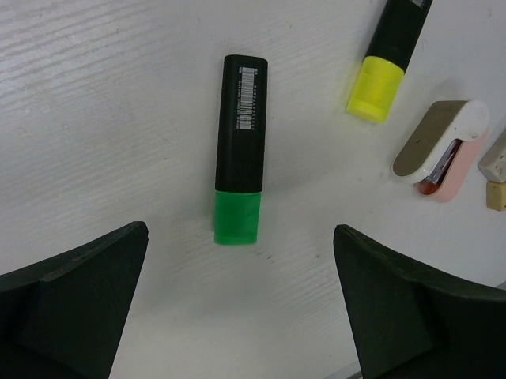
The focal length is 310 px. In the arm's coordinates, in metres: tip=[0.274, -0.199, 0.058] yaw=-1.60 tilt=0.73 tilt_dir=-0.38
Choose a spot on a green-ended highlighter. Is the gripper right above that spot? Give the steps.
Green-ended highlighter: pixel (241, 136)
Where the gripper would land: (226, 215)
Offset right in the image ~ 0.008 m
Offset up in the image ~ 0.043 m
Image right, in the arm's axes = (cos(yaw), sin(yaw)) = (cos(-1.60), sin(-1.60)) = (-0.029, -1.000)
Image up, in the arm's axes = (-sin(yaw), cos(yaw)) = (1.000, -0.029)
Move = offset right * image right + offset up * image up = 0.008 * (-0.029, -1.000) + 0.043 * (1.000, -0.029) = (0.043, -0.009) m
Goal = tip + move = (0.274, -0.199) + (0.043, -0.009) = (0.317, -0.208) m
Distance to move = sqrt(0.043**2 + (-0.009)**2) = 0.044 m
Lined up (within 0.02 m)? 0.044 >= 0.02, so no
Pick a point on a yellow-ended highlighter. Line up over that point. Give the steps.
Yellow-ended highlighter: pixel (399, 28)
Where the gripper would land: (226, 215)
Offset right in the image ~ 0.100 m
Offset up in the image ~ 0.104 m
Image right, in the arm's axes = (cos(yaw), sin(yaw)) = (cos(-1.60), sin(-1.60)) = (-0.029, -1.000)
Image up, in the arm's axes = (-sin(yaw), cos(yaw)) = (1.000, -0.029)
Move = offset right * image right + offset up * image up = 0.100 * (-0.029, -1.000) + 0.104 * (1.000, -0.029) = (0.101, -0.103) m
Goal = tip + move = (0.274, -0.199) + (0.101, -0.103) = (0.375, -0.302) m
Distance to move = sqrt(0.101**2 + (-0.103)**2) = 0.144 m
Already lined up (within 0.02 m)? 0.144 >= 0.02, so no
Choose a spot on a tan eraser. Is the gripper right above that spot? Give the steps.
Tan eraser: pixel (492, 187)
Where the gripper would land: (226, 215)
Offset right in the image ~ 0.207 m
Offset up in the image ~ 0.005 m
Image right, in the arm's axes = (cos(yaw), sin(yaw)) = (cos(-1.60), sin(-1.60)) = (-0.029, -1.000)
Image up, in the arm's axes = (-sin(yaw), cos(yaw)) = (1.000, -0.029)
Move = offset right * image right + offset up * image up = 0.207 * (-0.029, -1.000) + 0.005 * (1.000, -0.029) = (-0.001, -0.207) m
Goal = tip + move = (0.274, -0.199) + (-0.001, -0.207) = (0.273, -0.406) m
Distance to move = sqrt((-0.001)**2 + (-0.207)**2) = 0.207 m
Lined up (within 0.02 m)? 0.207 >= 0.02, so no
